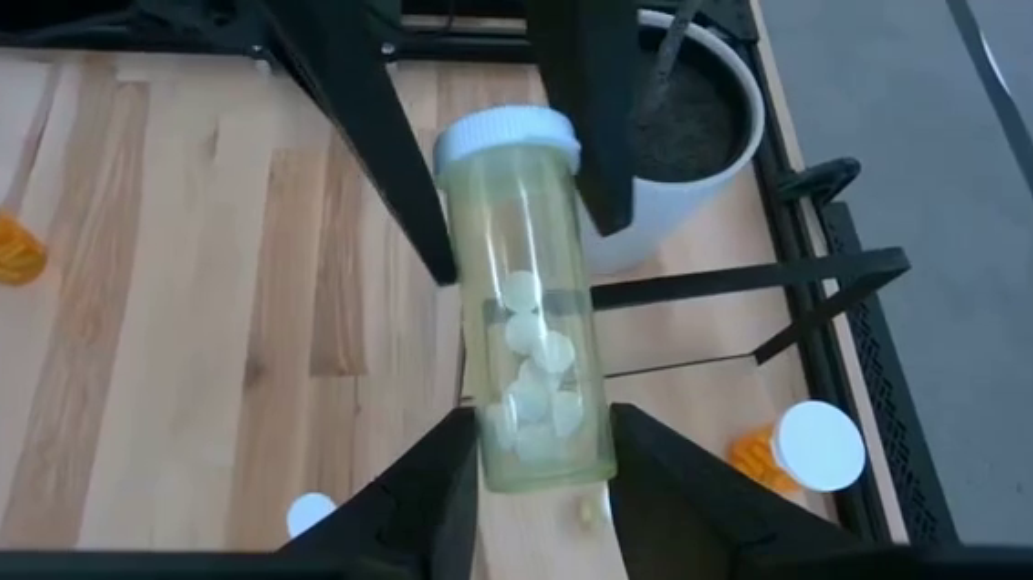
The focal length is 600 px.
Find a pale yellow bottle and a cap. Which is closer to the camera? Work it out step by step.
Pale yellow bottle: pixel (506, 148), depth: about 10.1 cm
Cap: pixel (818, 449), depth: about 29.8 cm
Depths: 10.1 < 29.8
Answer: pale yellow bottle
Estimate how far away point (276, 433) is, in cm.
39.1
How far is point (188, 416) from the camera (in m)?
0.391
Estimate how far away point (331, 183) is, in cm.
46.8
